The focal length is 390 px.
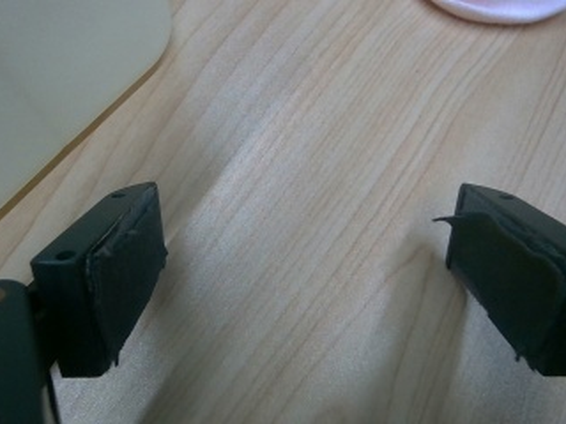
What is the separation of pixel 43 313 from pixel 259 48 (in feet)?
0.352

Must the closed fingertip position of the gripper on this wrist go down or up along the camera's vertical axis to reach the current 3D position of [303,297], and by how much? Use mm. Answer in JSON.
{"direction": "down", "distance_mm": 20}

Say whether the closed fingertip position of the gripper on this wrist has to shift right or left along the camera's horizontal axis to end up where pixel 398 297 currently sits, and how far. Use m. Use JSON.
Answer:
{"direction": "right", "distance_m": 0.021}

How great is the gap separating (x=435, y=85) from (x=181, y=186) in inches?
3.52

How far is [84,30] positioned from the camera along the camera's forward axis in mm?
95

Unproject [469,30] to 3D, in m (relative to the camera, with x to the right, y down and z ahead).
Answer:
(0.068, -0.066, 0.139)

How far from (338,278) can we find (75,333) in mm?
62

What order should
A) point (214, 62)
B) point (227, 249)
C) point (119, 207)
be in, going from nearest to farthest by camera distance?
point (119, 207), point (227, 249), point (214, 62)

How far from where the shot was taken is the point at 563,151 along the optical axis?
0.119m

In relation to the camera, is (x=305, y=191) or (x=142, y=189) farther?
(x=305, y=191)

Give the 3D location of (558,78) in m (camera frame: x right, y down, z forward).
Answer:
(0.094, -0.046, 0.131)

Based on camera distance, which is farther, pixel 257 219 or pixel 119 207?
pixel 257 219

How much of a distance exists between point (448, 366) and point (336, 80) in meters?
0.092

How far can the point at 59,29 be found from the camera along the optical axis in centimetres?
8.9

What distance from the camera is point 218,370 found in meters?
0.091

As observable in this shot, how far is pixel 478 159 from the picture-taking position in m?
0.117

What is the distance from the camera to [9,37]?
0.080m

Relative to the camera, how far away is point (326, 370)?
0.301ft

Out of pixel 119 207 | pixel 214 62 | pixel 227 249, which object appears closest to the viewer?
pixel 119 207

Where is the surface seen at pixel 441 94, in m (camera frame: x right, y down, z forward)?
(0.052, -0.039, 0.127)

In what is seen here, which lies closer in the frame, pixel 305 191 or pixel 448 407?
pixel 448 407

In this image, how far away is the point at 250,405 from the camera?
3.47 inches

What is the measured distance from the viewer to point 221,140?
0.117 metres

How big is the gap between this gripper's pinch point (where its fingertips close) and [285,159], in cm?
2.0

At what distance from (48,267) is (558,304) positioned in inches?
3.20

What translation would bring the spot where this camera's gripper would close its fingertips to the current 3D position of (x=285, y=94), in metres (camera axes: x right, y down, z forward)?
(-0.008, -0.040, 0.014)

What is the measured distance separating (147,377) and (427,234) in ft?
0.265
